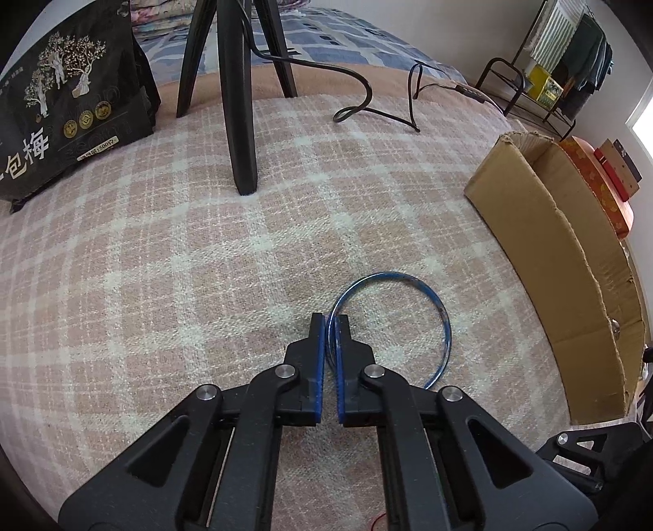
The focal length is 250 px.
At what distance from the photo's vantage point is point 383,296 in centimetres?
13.1

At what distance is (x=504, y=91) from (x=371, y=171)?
243.6 cm

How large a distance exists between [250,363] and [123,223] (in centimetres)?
12.3

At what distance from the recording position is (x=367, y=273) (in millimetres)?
135

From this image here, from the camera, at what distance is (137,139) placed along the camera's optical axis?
15.9 centimetres

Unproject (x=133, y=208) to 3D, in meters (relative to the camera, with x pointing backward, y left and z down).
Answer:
(-0.130, 0.130, -0.033)

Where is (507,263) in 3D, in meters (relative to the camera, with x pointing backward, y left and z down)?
(-0.158, -0.140, 0.004)

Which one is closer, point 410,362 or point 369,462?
point 369,462

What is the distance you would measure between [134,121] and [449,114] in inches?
13.49

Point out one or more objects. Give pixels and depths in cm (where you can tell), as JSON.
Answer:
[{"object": "open cardboard box", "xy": [571, 253]}, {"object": "black printed bag", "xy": [69, 98]}, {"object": "pink plaid blanket", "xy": [204, 266], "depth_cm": 12.3}, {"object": "thin blue bangle", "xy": [443, 323]}, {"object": "black tripod", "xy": [237, 90], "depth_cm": 11.8}]

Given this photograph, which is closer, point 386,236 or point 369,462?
point 369,462

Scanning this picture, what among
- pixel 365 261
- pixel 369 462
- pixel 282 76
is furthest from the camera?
pixel 282 76

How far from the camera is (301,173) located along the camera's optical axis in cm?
16.2

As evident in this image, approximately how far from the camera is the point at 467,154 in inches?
8.51

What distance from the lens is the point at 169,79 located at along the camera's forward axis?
0.240m

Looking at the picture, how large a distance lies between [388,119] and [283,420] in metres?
0.249

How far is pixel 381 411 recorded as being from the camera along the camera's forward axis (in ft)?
0.201

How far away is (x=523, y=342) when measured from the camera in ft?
0.425
